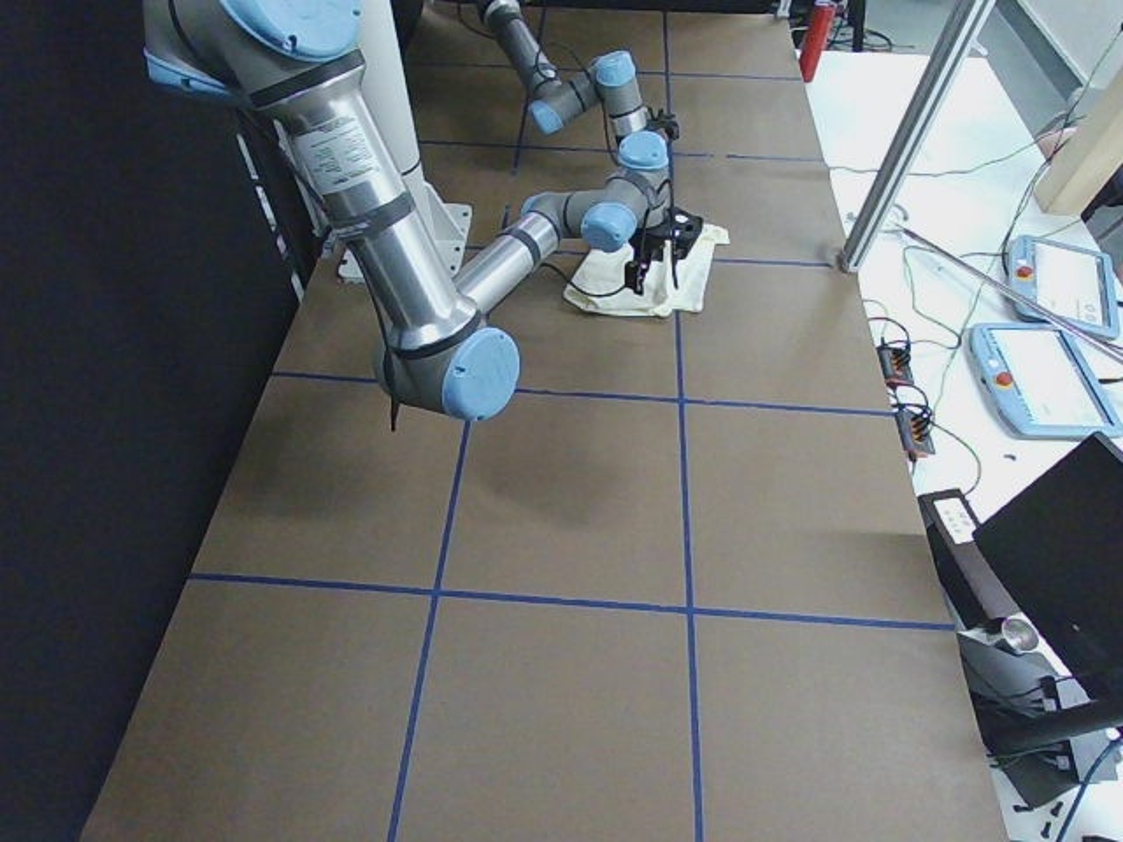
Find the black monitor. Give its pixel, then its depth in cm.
(1058, 544), 86.4 cm
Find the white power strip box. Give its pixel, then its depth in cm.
(958, 521), 113.1 cm
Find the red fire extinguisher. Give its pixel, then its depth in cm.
(820, 27), 196.4 cm
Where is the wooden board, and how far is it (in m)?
(1088, 156), 1.589 m
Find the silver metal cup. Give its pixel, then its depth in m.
(1018, 632), 1.066 m
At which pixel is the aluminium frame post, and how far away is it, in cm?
(908, 132), 116.4 cm
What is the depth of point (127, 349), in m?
0.91
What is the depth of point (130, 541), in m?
0.96
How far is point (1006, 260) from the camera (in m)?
1.60
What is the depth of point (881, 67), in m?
2.17
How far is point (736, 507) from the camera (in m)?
1.11
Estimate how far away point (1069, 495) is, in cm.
83.3
